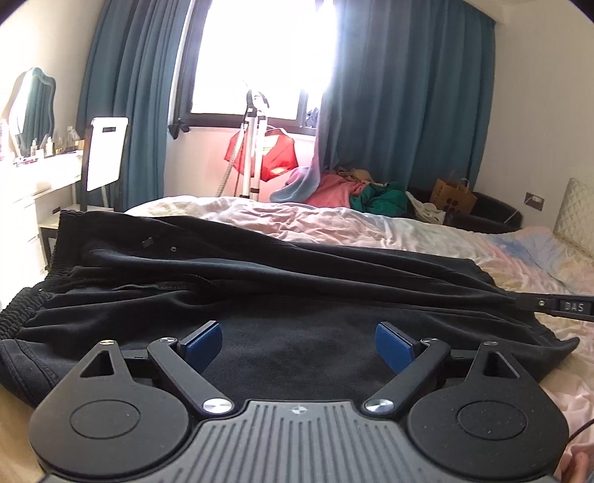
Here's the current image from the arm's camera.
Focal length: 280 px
Q1. Point (x=221, y=289) — depth, in inches? No need to be exact.
A1. 14 in

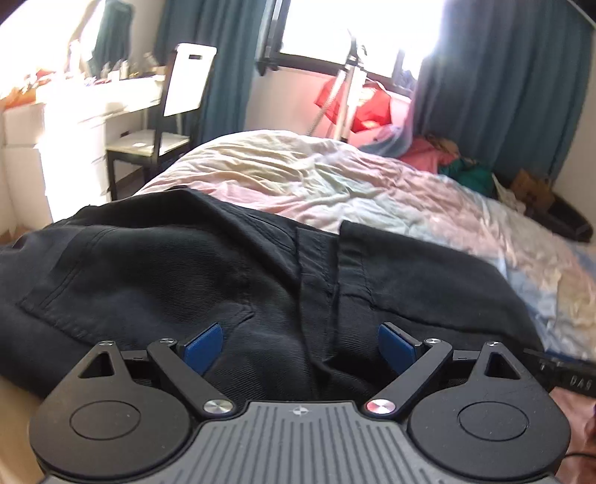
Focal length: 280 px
Q2. Point (x=354, y=165) — depth, in inches? No need to be exact.
A2. 24 in

